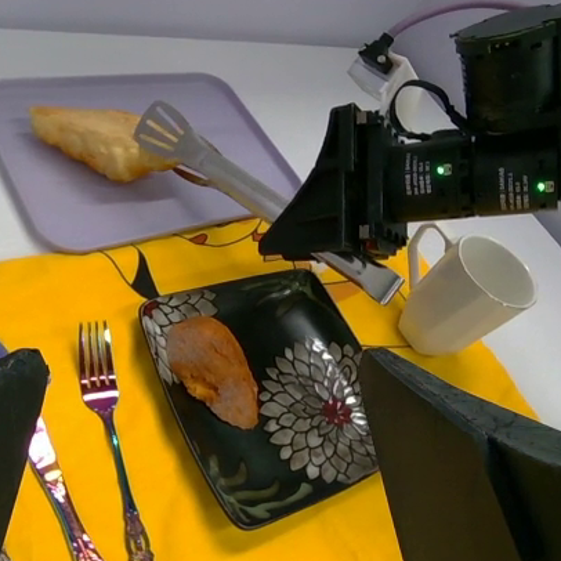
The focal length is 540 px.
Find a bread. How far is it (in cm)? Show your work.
Position in the image: (206, 357)
Edges: (180, 323), (256, 424)
Apparent size = √((256 − 180)² + (424 − 323)²) = 126 px
True size ≈ 10.0 cm
Depth = focal length × true size / apparent size = 540 × 10.0 / 126 = 42.9 cm
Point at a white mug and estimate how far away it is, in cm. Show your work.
Position in the image: (485, 277)
Edges: (463, 347), (476, 235)
Apparent size = √((476 − 463)² + (347 − 235)²) = 113 px
True size ≈ 10.6 cm
Depth = focal length × true size / apparent size = 540 × 10.6 / 113 = 50.7 cm
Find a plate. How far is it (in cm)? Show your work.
Position in the image: (307, 451)
Edges: (227, 282), (315, 501)
Apparent size = √((315 − 227)² + (501 − 282)²) = 236 px
True size ≈ 19.3 cm
Depth = focal length × true size / apparent size = 540 × 19.3 / 236 = 44.2 cm
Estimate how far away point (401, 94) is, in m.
0.39
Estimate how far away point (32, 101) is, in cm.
54.8
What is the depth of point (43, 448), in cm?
36.5
